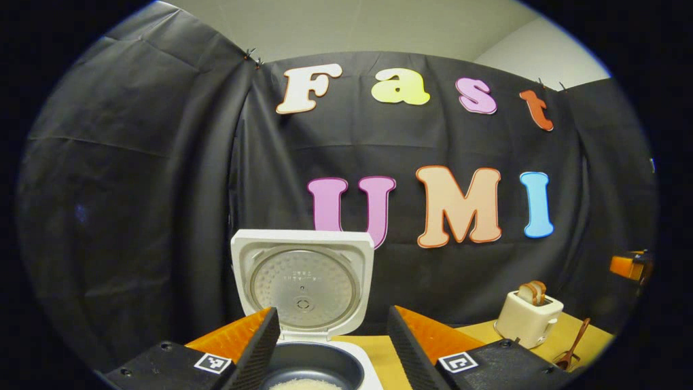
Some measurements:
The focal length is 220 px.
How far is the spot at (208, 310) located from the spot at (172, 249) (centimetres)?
27.3 centimetres
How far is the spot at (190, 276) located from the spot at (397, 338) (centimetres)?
66.9 centimetres
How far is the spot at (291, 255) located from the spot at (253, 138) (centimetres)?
64.1 centimetres
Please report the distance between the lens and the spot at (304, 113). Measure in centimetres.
81.0 centimetres
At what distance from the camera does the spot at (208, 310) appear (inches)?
20.1 inches
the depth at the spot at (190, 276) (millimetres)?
499 millimetres
